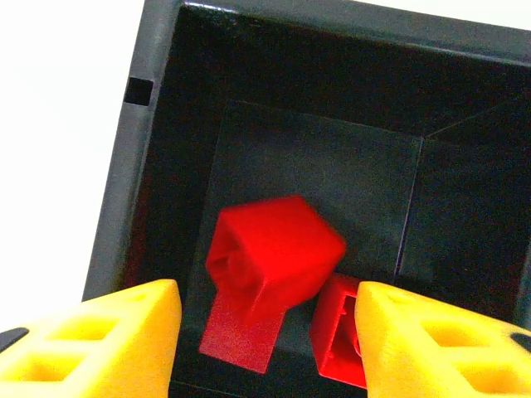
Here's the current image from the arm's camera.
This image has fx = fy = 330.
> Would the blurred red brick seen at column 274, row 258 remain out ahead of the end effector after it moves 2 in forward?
no
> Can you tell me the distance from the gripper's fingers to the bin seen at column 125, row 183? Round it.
From the end effector fingertips to the bin seen at column 125, row 183 it is 5 cm.
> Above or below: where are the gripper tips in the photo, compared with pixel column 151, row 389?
The gripper tips appear above pixel column 151, row 389 in the photo.
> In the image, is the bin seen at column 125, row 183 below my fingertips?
No.
